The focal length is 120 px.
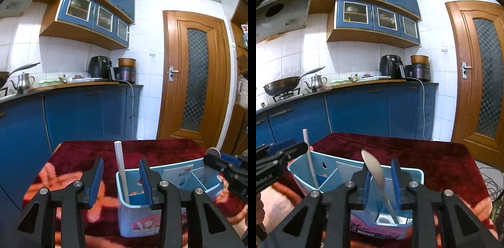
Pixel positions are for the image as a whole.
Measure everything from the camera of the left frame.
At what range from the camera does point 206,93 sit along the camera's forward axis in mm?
1086

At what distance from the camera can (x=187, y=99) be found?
3.932ft

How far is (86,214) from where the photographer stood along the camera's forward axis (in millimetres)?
159

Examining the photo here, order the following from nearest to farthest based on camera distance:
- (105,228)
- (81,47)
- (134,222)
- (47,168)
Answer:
(134,222), (105,228), (47,168), (81,47)

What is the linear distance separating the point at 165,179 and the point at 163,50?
1.500m

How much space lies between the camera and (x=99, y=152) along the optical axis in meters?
0.348

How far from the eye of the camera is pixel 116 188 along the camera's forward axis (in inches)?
8.95

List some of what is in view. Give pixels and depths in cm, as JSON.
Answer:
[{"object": "white stick-like utensil", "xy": [120, 163], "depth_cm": 13.4}, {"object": "light-blue divided utensil holder", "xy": [136, 207], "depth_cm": 9.1}]

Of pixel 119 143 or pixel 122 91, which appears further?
pixel 122 91

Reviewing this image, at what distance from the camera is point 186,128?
130.3cm

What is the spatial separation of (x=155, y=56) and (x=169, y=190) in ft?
5.059

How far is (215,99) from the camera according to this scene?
104.2 centimetres

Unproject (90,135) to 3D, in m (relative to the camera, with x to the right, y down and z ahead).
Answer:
(-0.246, 0.082, 0.827)

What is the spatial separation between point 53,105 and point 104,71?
707mm

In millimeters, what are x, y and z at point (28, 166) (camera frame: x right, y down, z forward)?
(-482, 206, 422)

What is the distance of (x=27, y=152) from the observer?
414mm

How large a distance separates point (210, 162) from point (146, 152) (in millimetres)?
246
